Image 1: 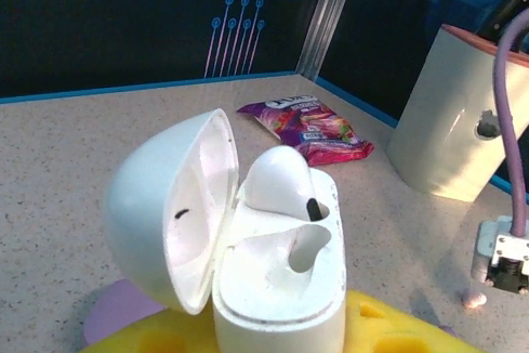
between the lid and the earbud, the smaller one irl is the earbud.
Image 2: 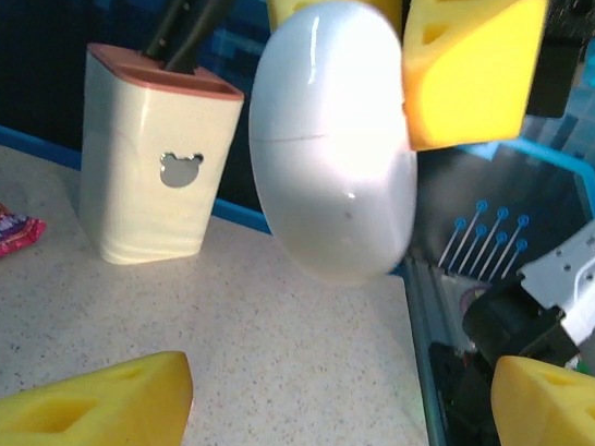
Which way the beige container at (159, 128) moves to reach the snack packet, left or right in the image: left.
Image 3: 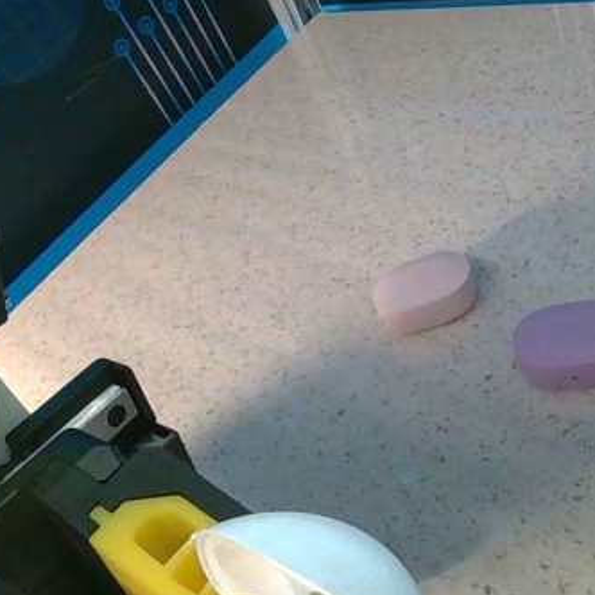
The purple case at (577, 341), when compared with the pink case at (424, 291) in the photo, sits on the right.
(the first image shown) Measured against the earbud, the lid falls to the left in the image.
